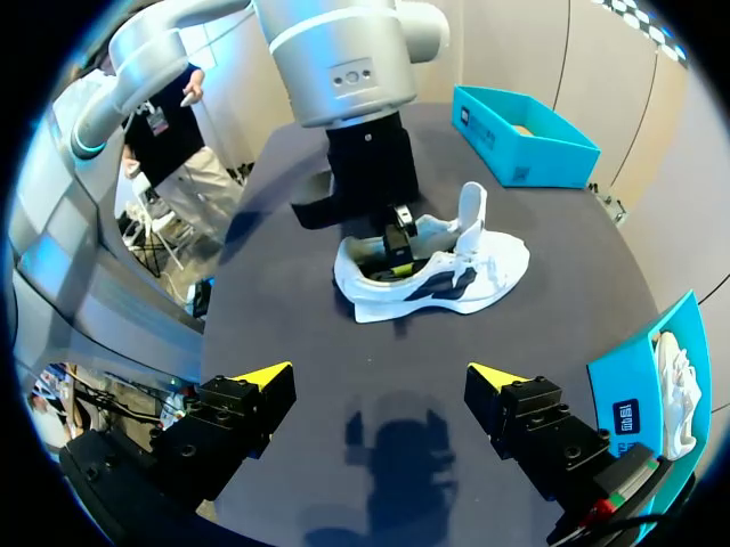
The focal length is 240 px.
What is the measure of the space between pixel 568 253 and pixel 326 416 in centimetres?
51.1

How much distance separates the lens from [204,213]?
3.741 feet

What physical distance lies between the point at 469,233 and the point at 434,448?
262mm

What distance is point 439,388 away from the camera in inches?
11.27

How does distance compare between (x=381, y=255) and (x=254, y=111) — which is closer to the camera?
(x=381, y=255)

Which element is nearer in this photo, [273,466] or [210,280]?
[273,466]

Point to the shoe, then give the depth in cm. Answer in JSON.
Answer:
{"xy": [485, 268], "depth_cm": 30.0}

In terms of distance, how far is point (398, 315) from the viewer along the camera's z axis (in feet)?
1.110

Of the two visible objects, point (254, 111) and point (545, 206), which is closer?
point (545, 206)

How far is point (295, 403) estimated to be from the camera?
288 mm

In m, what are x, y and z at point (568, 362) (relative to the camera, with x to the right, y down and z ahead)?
(0.292, 0.129, 0.272)

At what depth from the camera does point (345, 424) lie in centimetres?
27.1

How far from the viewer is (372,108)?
12.7 cm

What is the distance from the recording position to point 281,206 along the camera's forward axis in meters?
0.491

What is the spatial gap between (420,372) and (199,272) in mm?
1825

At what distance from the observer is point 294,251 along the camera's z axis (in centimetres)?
42.0

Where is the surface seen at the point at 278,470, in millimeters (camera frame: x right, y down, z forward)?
(-143, 267, 236)

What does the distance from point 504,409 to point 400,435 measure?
241 mm
